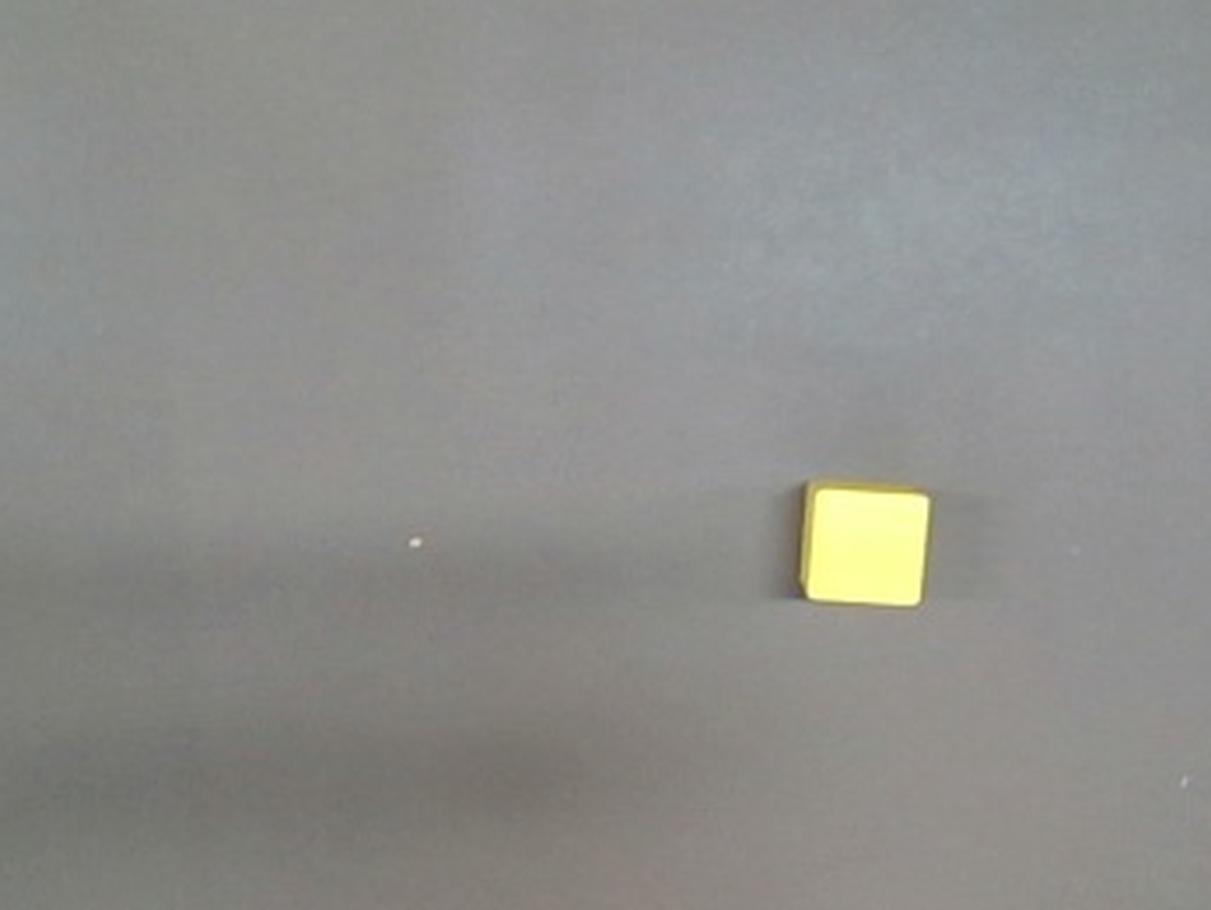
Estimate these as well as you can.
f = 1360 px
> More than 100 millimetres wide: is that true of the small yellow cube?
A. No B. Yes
A
